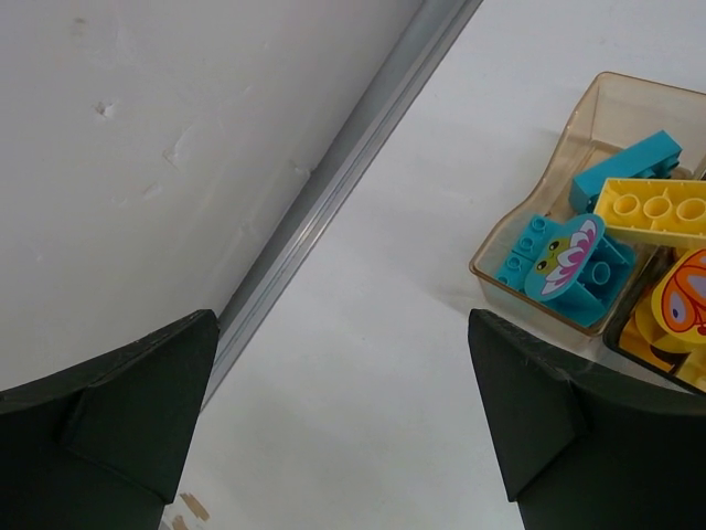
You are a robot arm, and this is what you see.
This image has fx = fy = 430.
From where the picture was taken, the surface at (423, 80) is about 0.425 meters away.
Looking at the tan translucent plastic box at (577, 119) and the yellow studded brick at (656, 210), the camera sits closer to the yellow studded brick.
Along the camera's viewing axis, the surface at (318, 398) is 0.329 meters out.
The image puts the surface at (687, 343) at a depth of 0.224 meters.
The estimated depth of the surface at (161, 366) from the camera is 0.110 meters.
